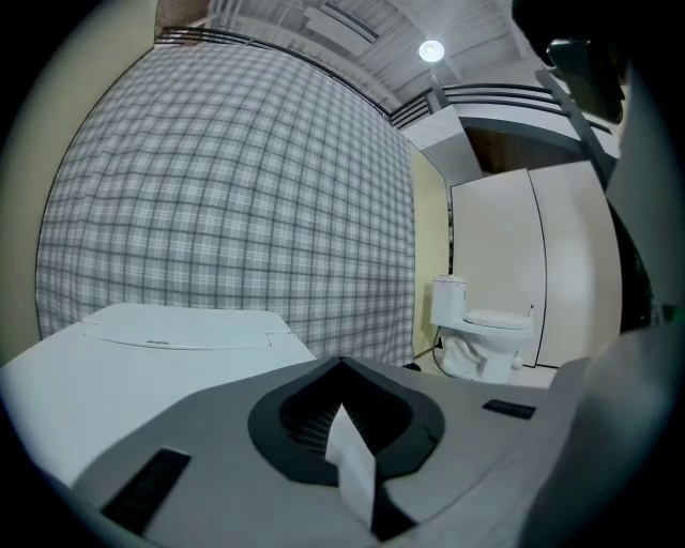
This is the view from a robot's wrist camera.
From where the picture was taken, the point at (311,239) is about 0.559 m away.
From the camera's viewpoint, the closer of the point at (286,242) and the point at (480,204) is the point at (286,242).
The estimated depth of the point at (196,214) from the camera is 0.336 m.
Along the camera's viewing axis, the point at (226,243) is 0.388 m out.
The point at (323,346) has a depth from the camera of 0.584 m.
